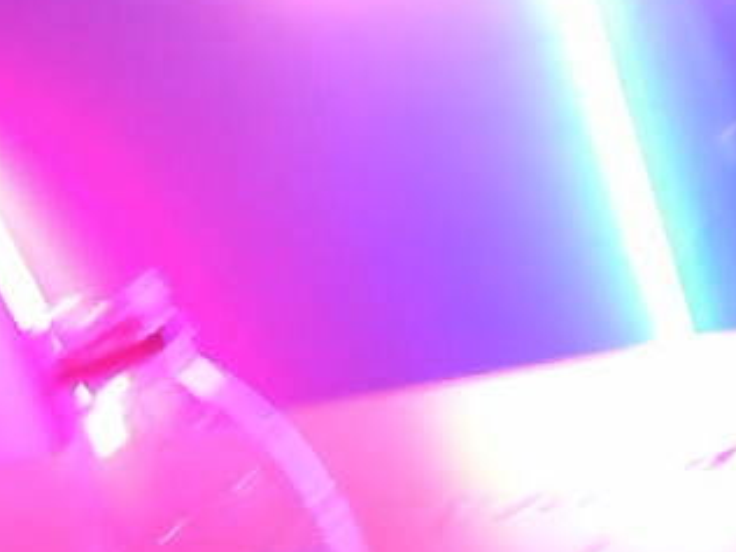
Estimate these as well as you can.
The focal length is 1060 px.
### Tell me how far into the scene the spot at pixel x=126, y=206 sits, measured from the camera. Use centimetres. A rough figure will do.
245 cm, roughly.

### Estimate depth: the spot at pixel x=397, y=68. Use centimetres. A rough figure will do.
201 cm.

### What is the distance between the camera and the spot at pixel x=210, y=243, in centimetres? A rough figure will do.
Roughly 238 cm from the viewpoint.

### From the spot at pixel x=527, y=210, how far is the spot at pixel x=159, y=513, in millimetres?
~1766 mm

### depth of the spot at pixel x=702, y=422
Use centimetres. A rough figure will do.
The camera is 60 cm from the spot at pixel x=702, y=422.

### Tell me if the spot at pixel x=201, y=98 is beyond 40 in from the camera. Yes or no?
yes

